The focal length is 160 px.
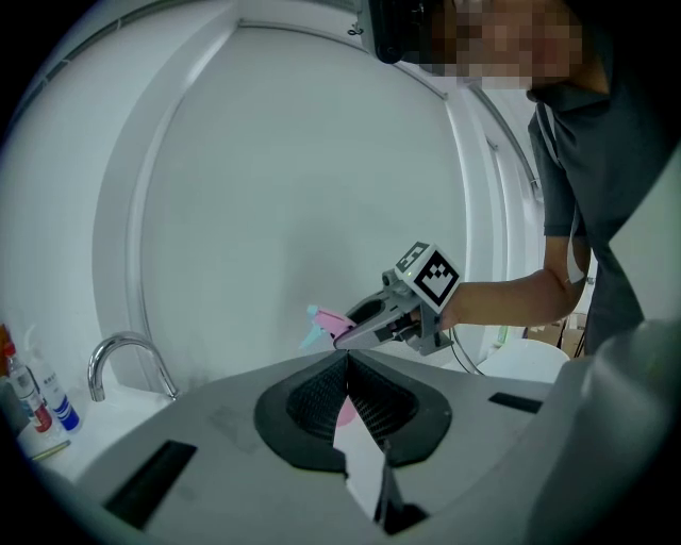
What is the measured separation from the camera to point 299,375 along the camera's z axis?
72mm

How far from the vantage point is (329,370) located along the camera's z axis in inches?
3.33

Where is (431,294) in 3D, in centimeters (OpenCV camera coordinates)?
(10.8, 2.7, 17.8)

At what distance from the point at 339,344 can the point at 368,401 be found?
0.132m

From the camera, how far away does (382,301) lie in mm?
242

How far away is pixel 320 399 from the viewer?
2.98 inches

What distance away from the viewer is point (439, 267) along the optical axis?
0.582 ft

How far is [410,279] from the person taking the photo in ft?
0.591

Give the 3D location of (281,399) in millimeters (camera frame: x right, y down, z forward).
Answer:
(-25, 53, 54)

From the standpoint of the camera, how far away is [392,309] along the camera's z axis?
21.3cm

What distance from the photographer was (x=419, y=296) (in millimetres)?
180

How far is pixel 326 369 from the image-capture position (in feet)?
0.269

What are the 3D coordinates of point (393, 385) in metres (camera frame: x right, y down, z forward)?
(0.025, 0.056, 0.067)
